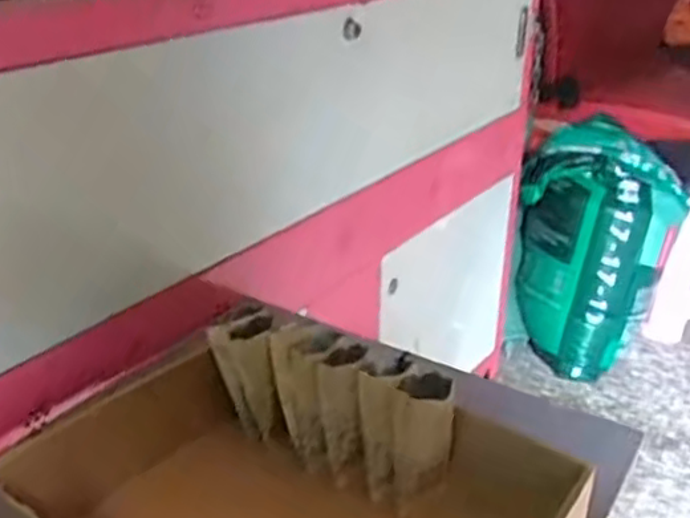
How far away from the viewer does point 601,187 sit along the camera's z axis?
1628 millimetres

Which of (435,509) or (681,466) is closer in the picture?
(435,509)

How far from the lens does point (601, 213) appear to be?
1637mm

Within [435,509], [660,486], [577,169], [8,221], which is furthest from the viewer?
[577,169]

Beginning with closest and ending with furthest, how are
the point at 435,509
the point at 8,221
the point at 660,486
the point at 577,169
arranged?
the point at 435,509
the point at 8,221
the point at 660,486
the point at 577,169

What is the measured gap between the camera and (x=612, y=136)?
176.1 centimetres

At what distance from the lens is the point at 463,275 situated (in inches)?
62.93

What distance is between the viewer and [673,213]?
1652mm

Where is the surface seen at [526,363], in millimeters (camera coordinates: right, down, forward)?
(399, 229, 1734)

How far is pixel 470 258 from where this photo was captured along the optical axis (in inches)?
62.20

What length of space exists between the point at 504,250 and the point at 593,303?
0.814 feet

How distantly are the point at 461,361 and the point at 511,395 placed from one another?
3.323ft

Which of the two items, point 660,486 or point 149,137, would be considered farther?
point 660,486

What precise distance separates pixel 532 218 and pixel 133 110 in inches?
36.16

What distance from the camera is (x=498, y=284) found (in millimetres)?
1639

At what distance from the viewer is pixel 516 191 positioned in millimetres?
1581

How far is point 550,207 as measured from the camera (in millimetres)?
1653

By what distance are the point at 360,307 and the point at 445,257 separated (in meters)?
0.295

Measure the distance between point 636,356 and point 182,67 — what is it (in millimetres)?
1223

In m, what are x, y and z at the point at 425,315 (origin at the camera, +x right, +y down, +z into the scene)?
(0.169, 0.119, 1.659)

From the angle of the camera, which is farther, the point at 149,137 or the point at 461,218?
the point at 461,218

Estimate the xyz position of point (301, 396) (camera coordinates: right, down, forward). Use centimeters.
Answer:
(-3.5, 11.1, 63.4)

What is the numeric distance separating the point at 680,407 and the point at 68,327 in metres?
1.235
